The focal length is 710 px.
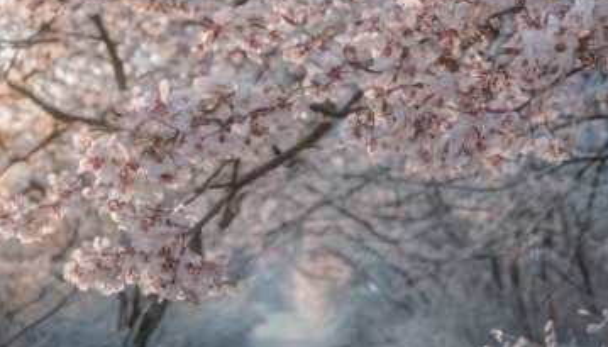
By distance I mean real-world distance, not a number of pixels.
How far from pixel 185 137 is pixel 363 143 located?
0.76 metres

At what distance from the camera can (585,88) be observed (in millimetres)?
6789

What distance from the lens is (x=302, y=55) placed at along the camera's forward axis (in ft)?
8.76

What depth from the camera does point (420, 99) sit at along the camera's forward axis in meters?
2.67

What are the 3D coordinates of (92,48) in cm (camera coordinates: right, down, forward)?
(-239, -142, 796)

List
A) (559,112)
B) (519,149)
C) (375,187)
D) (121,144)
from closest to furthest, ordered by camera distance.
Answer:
(121,144) < (519,149) < (559,112) < (375,187)

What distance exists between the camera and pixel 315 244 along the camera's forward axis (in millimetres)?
13919

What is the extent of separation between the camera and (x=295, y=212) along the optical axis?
35.3 ft

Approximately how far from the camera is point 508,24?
319cm

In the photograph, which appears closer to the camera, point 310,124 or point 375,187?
point 310,124

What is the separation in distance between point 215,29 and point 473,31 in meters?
1.01

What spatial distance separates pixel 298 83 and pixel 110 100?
547 centimetres

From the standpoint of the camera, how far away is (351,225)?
1109 cm

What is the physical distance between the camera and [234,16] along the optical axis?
2.78 metres

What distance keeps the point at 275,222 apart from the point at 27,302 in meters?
4.09

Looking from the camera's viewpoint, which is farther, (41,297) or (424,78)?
(41,297)

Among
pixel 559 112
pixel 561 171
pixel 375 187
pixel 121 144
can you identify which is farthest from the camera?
pixel 375 187

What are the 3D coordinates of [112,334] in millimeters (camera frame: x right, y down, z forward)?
(-2022, 1696, 7630)

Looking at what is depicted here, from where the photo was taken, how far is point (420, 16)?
262 cm

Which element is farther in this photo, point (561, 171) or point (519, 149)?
point (561, 171)

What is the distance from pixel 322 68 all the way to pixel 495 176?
487 centimetres

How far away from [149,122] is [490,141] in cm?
138

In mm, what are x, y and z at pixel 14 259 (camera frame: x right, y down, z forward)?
(-3836, 1137, 9524)
